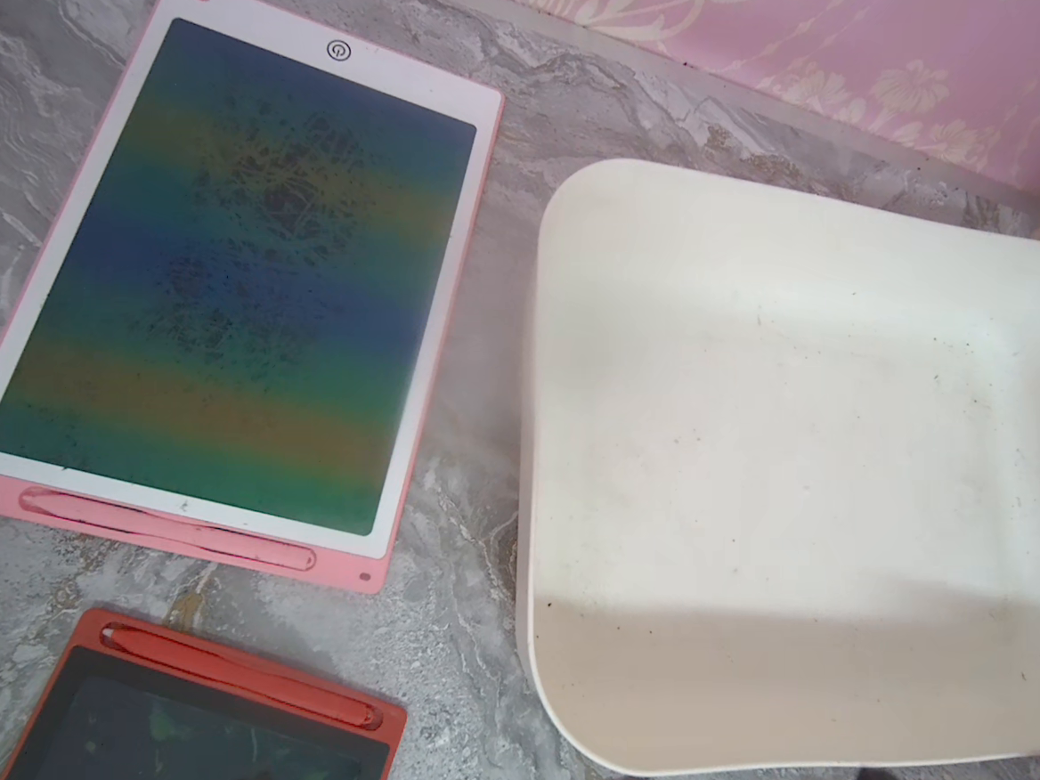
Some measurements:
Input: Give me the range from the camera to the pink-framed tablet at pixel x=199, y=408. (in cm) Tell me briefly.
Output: 28.4 centimetres or so.
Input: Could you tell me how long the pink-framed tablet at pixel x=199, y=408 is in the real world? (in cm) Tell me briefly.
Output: Somewhere around 28.3 centimetres.
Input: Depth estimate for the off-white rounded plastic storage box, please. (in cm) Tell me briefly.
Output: Approximately 35.1 centimetres.
